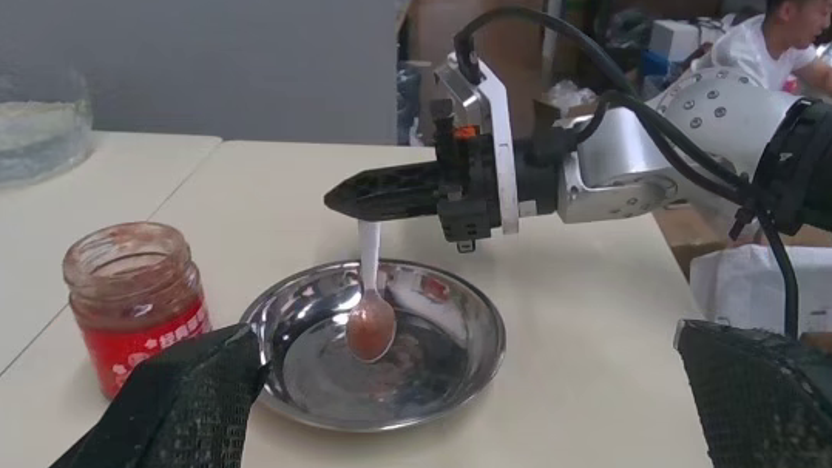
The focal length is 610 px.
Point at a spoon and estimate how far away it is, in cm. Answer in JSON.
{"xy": [372, 326], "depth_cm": 33.2}
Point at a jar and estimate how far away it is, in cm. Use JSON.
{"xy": [131, 275], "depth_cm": 26.6}
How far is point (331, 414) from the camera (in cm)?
29.1
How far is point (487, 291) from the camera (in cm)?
39.0
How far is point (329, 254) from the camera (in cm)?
41.5
